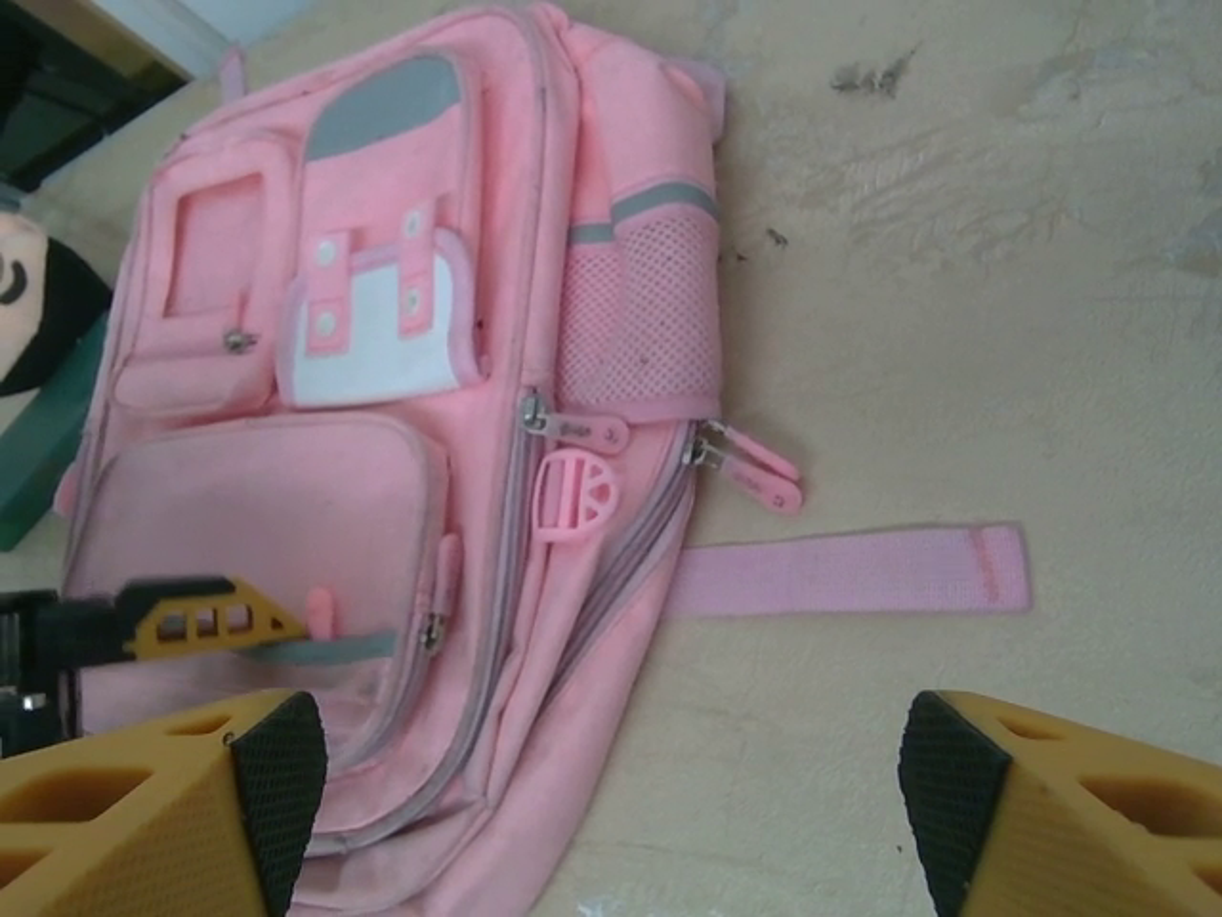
Estimate the physical length of the strap at x=850, y=570 from the picture. (in millimeters) Answer in JSON.
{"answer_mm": 115}
Estimate how far from the lens the strap at x=850, y=570 is. (in millimeters) Answer in JSON.
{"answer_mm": 253}
what is distance of the side zip pulls at x=745, y=463 to the camera
(in millimeters) Answer in JSON.
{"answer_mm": 268}
Wider than 10 millimetres? I mean the strap at x=850, y=570. Answer in JSON.
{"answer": true}
